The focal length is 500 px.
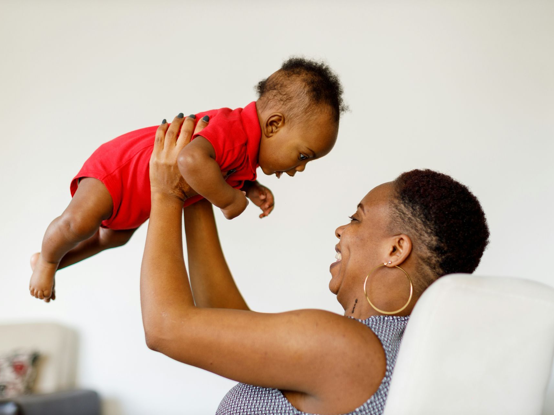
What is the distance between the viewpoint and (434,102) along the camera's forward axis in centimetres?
281

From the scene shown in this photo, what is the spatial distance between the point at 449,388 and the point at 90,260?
2.66 meters

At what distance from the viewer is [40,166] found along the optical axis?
3.09 m

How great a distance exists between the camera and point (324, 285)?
2.73 m

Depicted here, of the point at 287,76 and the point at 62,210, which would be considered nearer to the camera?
the point at 287,76

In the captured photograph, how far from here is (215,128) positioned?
1100 mm

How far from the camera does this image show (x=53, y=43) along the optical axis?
125 inches

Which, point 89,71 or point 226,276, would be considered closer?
point 226,276

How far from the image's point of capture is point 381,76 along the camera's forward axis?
288cm

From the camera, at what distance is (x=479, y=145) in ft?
8.95

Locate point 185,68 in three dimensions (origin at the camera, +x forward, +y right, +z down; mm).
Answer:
(3056, -556, -848)

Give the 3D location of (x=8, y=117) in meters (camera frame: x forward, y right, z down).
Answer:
(3.15, -1.67, -0.56)

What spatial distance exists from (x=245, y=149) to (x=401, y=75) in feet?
6.41

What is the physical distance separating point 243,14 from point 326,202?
1.28m

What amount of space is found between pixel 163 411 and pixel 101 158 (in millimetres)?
2105

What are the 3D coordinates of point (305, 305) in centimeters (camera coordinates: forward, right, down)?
(274, 15, 54)

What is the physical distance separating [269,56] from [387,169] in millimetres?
979

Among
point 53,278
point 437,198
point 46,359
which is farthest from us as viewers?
point 46,359

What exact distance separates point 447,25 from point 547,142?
0.87 metres

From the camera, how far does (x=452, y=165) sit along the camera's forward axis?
8.92 ft

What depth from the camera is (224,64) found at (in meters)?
3.02

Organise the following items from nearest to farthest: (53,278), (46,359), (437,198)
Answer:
(437,198), (53,278), (46,359)
